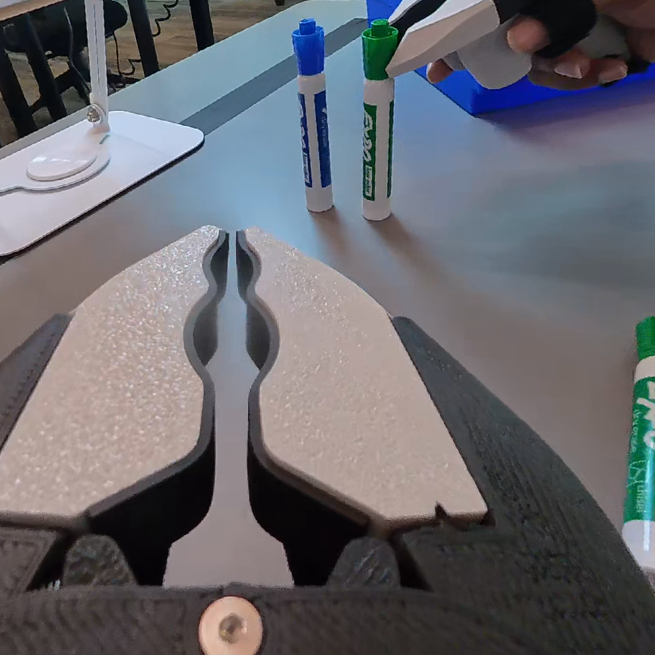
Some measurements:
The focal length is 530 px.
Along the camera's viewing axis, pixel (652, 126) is 42.1 centimeters out.
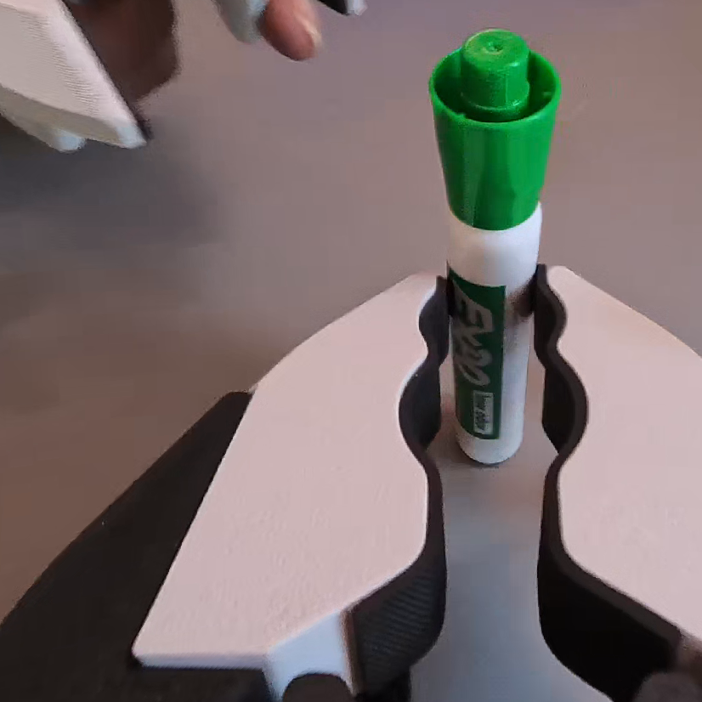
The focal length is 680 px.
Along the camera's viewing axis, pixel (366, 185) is 25.0 centimeters out.
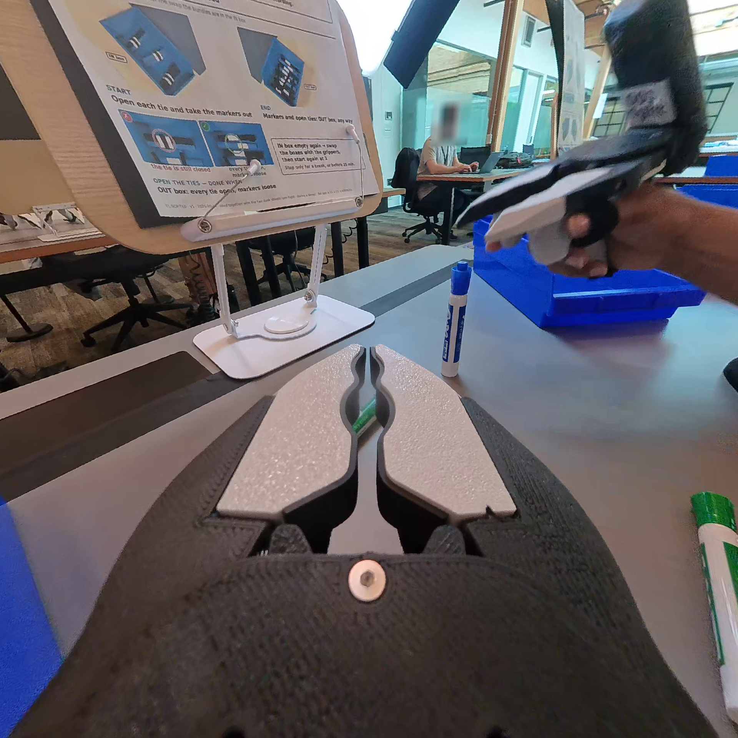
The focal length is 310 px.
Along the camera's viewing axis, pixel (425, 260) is 72.6 centimeters out.
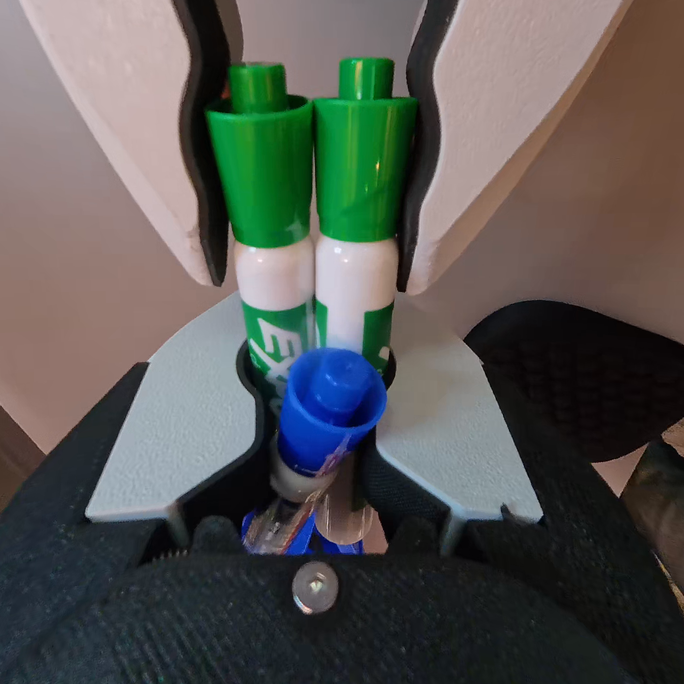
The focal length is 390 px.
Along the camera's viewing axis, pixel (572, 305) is 26.7 centimeters out.
